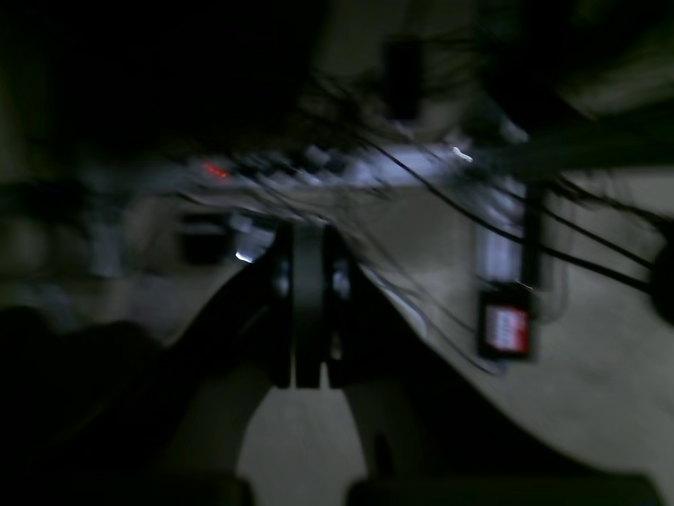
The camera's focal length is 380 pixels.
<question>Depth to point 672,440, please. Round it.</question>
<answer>48 centimetres</answer>
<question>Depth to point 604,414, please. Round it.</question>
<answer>47 centimetres</answer>
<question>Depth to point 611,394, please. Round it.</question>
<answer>47 centimetres</answer>
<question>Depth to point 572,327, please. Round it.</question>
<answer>46 centimetres</answer>
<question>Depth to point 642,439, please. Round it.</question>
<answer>48 centimetres</answer>
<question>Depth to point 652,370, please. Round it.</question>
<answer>46 centimetres</answer>
